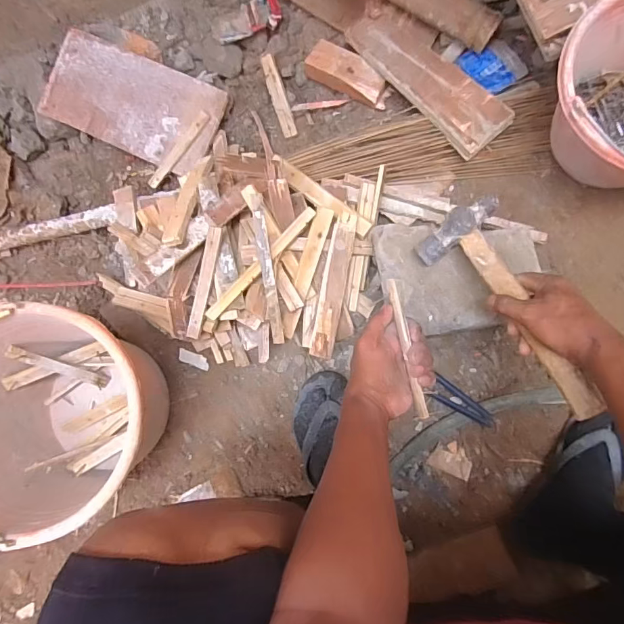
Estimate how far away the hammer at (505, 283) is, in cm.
53.7
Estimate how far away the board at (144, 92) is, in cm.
81.0
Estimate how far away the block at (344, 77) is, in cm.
77.9
